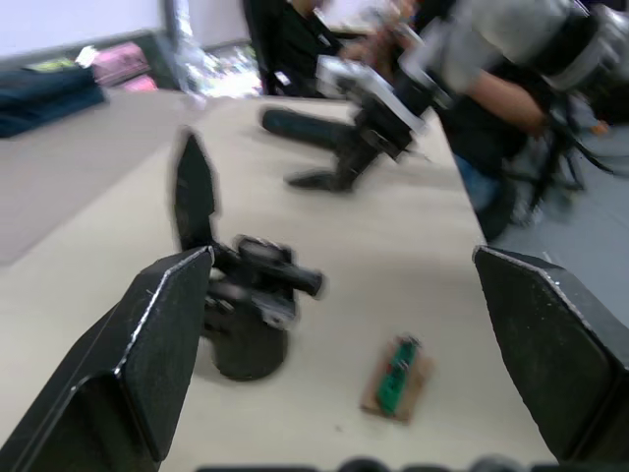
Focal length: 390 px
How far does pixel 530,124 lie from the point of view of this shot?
90.7 cm.
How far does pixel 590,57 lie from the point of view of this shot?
29.0 cm.
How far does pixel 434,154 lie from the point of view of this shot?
51.5 cm.
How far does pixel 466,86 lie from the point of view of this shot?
35.1 cm.
